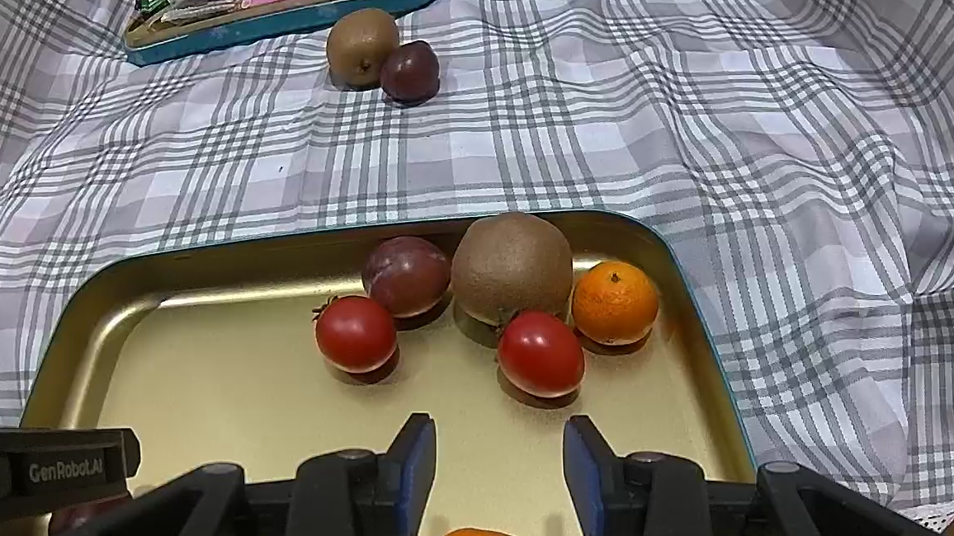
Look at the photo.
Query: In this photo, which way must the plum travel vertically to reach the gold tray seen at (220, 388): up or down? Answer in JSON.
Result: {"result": "down"}
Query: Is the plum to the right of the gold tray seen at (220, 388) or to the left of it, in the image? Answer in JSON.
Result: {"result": "right"}
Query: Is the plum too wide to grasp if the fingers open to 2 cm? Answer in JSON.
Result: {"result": true}
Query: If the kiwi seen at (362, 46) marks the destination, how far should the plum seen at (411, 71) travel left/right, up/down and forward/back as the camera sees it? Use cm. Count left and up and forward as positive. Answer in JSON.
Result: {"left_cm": 3.5, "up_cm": 2.2, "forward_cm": 0.8}
